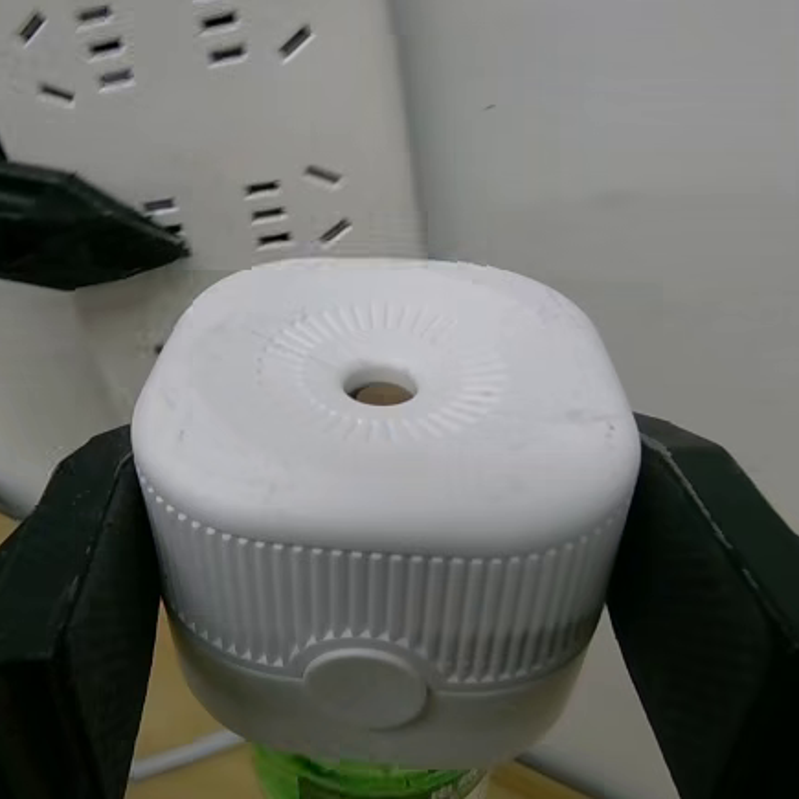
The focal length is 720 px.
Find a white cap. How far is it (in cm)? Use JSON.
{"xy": [386, 570], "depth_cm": 6.8}
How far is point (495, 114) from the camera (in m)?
0.18
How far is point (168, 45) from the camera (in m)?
0.15
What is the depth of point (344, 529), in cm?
6.7
